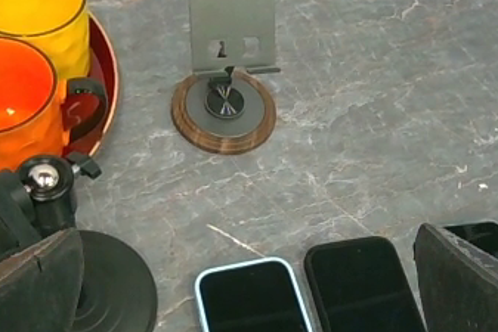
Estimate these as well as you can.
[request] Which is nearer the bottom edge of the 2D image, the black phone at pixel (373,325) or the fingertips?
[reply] the black phone at pixel (373,325)
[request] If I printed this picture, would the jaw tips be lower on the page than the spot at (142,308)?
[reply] no
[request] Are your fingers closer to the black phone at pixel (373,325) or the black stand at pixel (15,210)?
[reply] black stand
